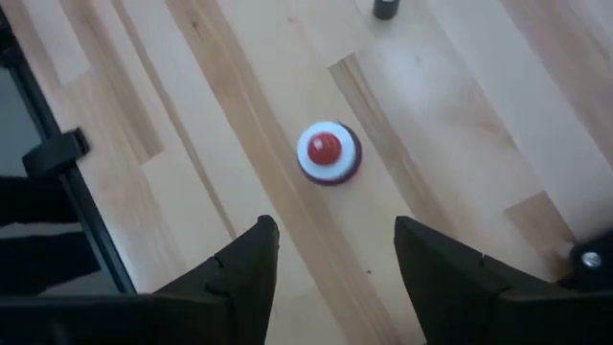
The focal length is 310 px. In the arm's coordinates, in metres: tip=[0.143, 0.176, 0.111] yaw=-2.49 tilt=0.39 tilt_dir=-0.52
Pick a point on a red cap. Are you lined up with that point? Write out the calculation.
Red cap: at (327, 151)
Going straight down, the gripper lands at: (348, 197)
Gap right in the picture ≈ -0.007 m
Gap up in the picture ≈ 0.028 m
Picture right, in the arm's axes = (cos(yaw), sin(yaw)) = (cos(-2.49), sin(-2.49)) = (-0.795, -0.606)
Picture up, in the arm's axes = (-sin(yaw), cos(yaw)) = (0.606, -0.795)
Move = gap right × picture right + gap up × picture up = -0.007 × (-0.795, -0.606) + 0.028 × (0.606, -0.795) = (0.023, -0.018) m
Target = tip + move = (0.143, 0.176) + (0.023, -0.018) = (0.166, 0.158) m
Distance to move = √(0.023² + (-0.018)²) = 0.029 m
Lined up (within 0.02 m)? 0.029 ≥ 0.02, so no
